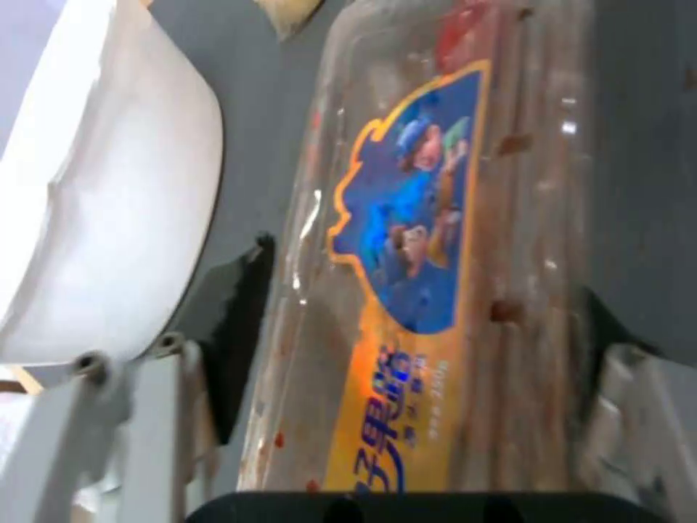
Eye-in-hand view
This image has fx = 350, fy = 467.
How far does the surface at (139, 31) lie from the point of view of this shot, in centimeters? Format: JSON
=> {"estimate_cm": 21.4}
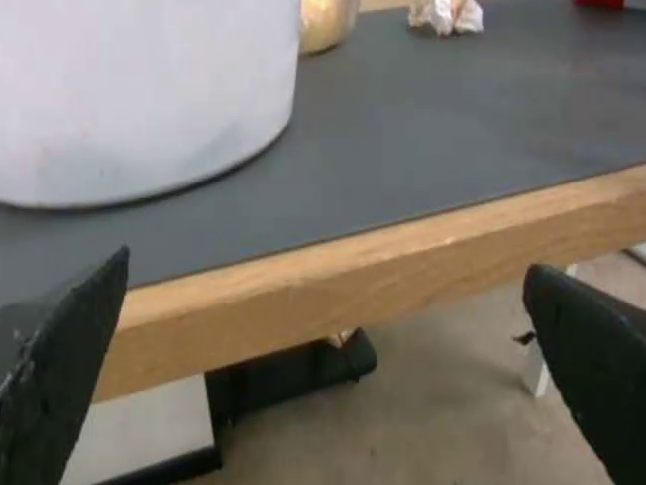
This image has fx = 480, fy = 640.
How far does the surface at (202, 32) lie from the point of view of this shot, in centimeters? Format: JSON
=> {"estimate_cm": 19.0}
